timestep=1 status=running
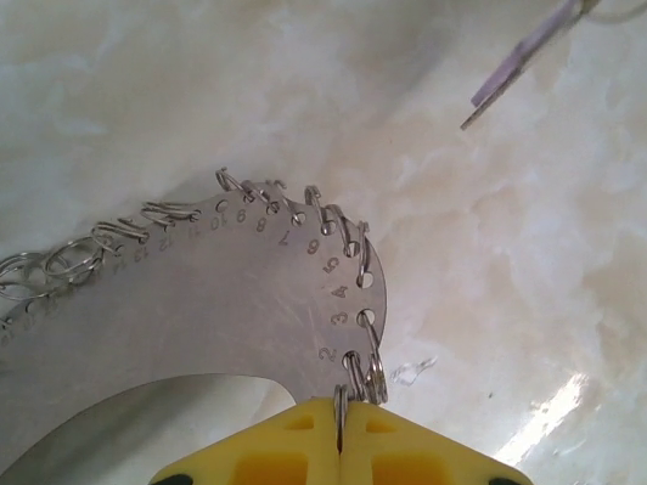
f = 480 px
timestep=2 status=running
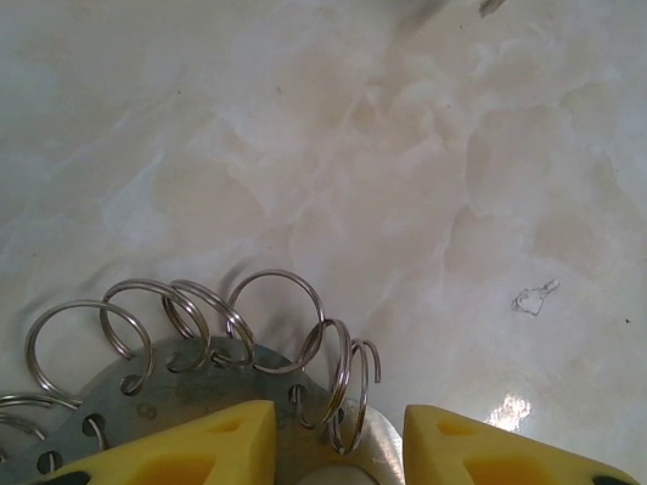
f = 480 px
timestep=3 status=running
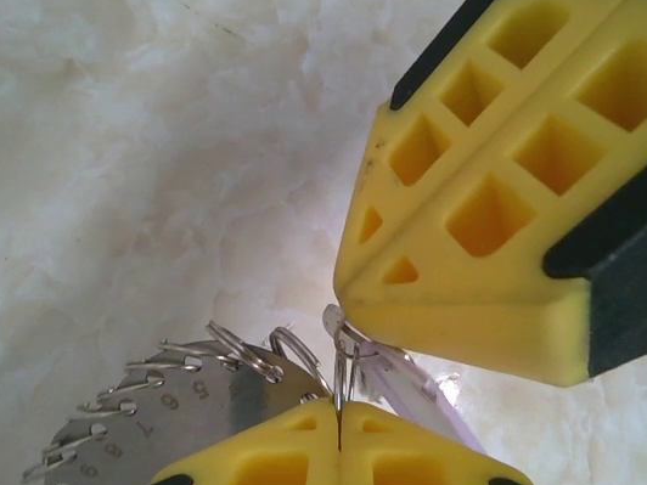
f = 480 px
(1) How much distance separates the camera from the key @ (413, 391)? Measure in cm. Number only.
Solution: 10.2
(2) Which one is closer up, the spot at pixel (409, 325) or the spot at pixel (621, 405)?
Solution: spot at pixel (409, 325)
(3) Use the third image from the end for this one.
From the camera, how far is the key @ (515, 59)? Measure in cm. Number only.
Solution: 18.8
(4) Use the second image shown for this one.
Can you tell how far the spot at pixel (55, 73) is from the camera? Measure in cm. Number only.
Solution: 11.6
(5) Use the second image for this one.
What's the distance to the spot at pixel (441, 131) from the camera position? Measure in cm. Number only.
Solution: 13.5
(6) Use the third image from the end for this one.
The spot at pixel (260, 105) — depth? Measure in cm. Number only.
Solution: 18.2
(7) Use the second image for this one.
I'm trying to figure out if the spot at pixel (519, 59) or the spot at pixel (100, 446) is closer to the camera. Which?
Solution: spot at pixel (100, 446)
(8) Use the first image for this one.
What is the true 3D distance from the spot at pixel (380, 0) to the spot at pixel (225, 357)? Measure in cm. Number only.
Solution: 14.8
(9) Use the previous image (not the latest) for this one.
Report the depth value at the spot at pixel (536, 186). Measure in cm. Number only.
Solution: 13.7
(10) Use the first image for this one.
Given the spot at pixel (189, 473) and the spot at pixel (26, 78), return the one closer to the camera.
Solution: spot at pixel (189, 473)
